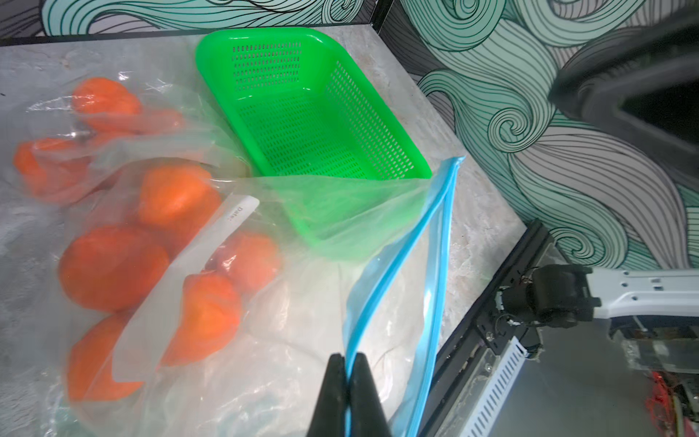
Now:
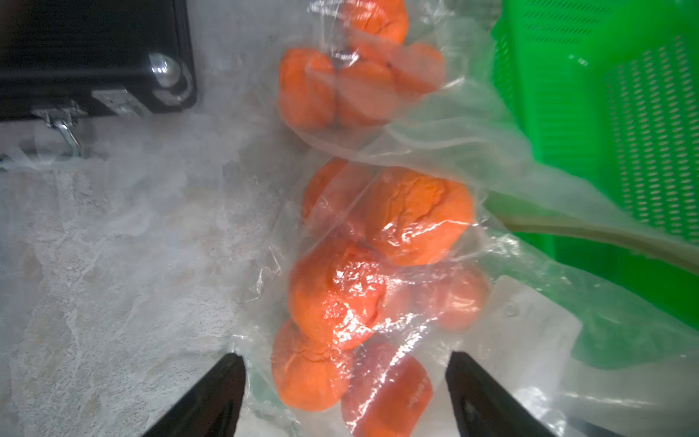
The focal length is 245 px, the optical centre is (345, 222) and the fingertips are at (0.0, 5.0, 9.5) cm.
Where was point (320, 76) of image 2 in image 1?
[55, 152]
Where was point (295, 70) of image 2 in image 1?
[27, 156]
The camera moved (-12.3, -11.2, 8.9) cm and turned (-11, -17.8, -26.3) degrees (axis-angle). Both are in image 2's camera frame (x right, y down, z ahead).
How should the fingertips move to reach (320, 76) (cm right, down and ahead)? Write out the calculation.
In image 1: (55, 152)
Lens distortion: small
Corrected for the turn = (55, 152) rotated by (11, 17.8, 26.3) degrees = (228, 30)
Shift in x = 228 - 320 = -92 px
Pixels from centre = 228 - 345 = -117 px
Depth = (focal length * move right - pixels from centre * move ahead) / shift = (245 * (-12.3) - (-117) * 8.9) / (-92) = (-3013.5 - (-1041.3)) / (-92) = -1972.2 / (-92) = 21.4 cm
Right of the camera ~ -2.2 cm
Down from the camera ~ -12.0 cm
From the fingertips = (right, down, depth) - fingertips = (-2.2, -12.0, 21.4) - (0.0, 5.0, 9.5) = (-2.2, -17.0, 11.9) cm
Between the fingers? no
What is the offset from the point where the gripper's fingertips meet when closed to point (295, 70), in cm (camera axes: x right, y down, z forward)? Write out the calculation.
In image 1: (27, 156)
Lens distortion: small
Corrected for the turn = (27, 156) rotated by (11, 17.8, 26.3) degrees = (210, 27)
Shift in x = 210 - 295 = -85 px
Pixels from centre = 210 - 345 = -135 px
Depth = (focal length * move right - pixels from centre * move ahead) / shift = (245 * (-12.3) - (-135) * 8.9) / (-85) = (-3013.5 - (-1201.5)) / (-85) = -1812 / (-85) = 21.3 cm
Right of the camera ~ -4.4 cm
Down from the camera ~ -12.4 cm
From the fingertips = (right, down, depth) - fingertips = (-4.4, -12.4, 21.3) - (0.0, 5.0, 9.5) = (-4.4, -17.4, 11.8) cm
Between the fingers? no
